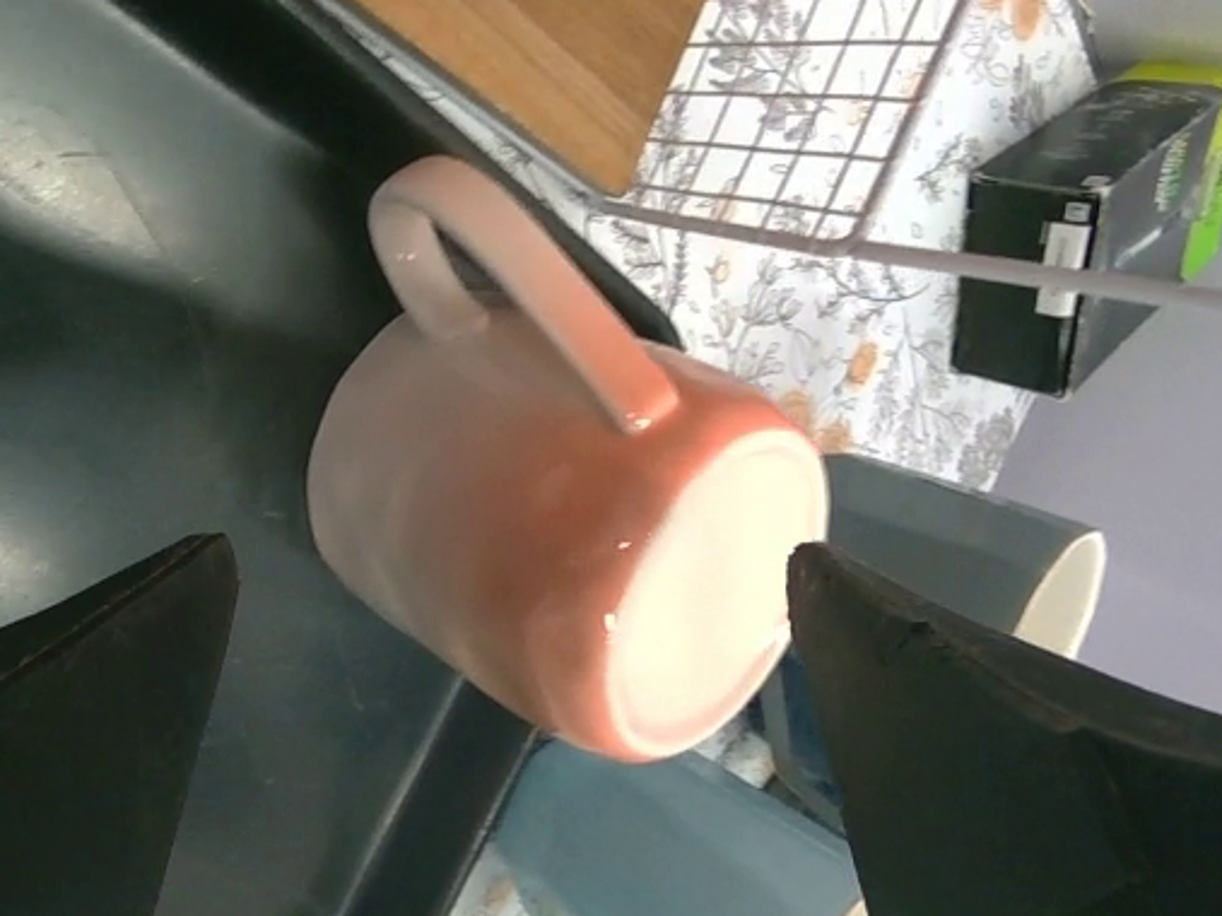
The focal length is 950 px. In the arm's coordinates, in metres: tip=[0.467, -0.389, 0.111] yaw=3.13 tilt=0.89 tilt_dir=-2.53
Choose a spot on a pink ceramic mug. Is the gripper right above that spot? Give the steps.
Pink ceramic mug: at (560, 562)
Where the gripper would land: (235, 424)
Error right in the image ≈ 0.016 m
Error up in the image ≈ -0.009 m
Image right, in the arm's axes = (cos(yaw), sin(yaw)) = (cos(3.13), sin(3.13)) = (-1.000, 0.012)
Image up, in the arm's axes = (-sin(yaw), cos(yaw)) = (-0.012, -1.000)
Move = error right × image right + error up × image up = 0.016 × (-1.000, 0.012) + (-0.009) × (-0.012, -1.000) = (-0.016, 0.009) m
New position = tip + move = (0.467, -0.389) + (-0.016, 0.009) = (0.451, -0.380) m
Distance to move = √((-0.016)² + 0.009²) = 0.018 m
Lined up (within 0.02 m)? 0.018 < 0.02, so yes
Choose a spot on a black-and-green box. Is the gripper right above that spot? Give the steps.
Black-and-green box: at (1102, 201)
Where the gripper would land: (235, 424)
Error right in the image ≈ 0.336 m
Error up in the image ≈ 0.020 m
Image right, in the arm's axes = (cos(yaw), sin(yaw)) = (cos(3.13), sin(3.13)) = (-1.000, 0.012)
Image up, in the arm's axes = (-sin(yaw), cos(yaw)) = (-0.012, -1.000)
Move = error right × image right + error up × image up = 0.336 × (-1.000, 0.012) + 0.020 × (-0.012, -1.000) = (-0.336, -0.016) m
New position = tip + move = (0.467, -0.389) + (-0.336, -0.016) = (0.131, -0.405) m
Distance to move = √((-0.336)² + (-0.016)²) = 0.336 m
Lined up (within 0.02 m)? 0.336 ≥ 0.02, so no
